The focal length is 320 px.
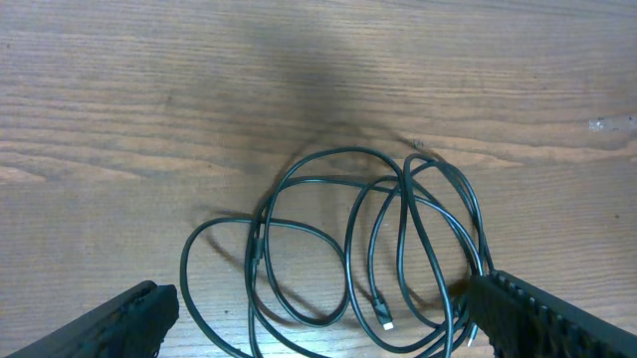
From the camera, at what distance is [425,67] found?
348mm

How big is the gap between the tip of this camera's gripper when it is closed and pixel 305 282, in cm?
19.1

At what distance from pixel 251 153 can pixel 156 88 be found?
10.7cm

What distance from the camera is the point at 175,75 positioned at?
30.3 cm

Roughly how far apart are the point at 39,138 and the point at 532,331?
1.164 ft

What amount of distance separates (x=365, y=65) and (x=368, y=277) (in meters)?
0.213

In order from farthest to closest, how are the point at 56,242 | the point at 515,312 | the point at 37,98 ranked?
the point at 37,98 → the point at 56,242 → the point at 515,312

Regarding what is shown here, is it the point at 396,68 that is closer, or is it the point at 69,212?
the point at 69,212

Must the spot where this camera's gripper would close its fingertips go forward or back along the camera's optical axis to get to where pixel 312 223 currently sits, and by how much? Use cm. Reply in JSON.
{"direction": "forward", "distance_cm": 19.6}

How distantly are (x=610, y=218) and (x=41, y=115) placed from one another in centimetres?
56.1

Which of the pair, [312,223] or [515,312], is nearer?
[515,312]

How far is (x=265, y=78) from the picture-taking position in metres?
0.316

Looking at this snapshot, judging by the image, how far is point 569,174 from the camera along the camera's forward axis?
345mm

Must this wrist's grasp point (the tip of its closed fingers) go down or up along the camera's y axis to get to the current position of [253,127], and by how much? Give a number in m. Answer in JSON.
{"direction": "up", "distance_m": 0.082}

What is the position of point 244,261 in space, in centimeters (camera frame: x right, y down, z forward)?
(-6.5, 6.9, 27.4)

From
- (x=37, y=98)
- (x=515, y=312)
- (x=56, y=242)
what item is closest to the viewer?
(x=515, y=312)

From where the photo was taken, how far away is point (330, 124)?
1.035 feet

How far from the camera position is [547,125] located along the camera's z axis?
1.166 feet

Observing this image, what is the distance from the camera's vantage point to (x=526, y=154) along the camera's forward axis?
34.2 cm

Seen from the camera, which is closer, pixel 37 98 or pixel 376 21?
pixel 37 98

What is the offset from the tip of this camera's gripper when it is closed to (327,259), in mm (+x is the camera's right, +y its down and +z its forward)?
(7, 36, 190)

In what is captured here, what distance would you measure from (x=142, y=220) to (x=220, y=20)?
0.681 ft

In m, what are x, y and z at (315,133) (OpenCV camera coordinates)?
(-0.006, -0.044, 0.311)

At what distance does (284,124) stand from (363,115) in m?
0.080

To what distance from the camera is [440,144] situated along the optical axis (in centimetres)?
32.9

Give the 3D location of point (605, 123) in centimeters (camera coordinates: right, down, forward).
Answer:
(32.8, -6.5, 36.9)

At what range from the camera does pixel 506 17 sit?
1.258 ft
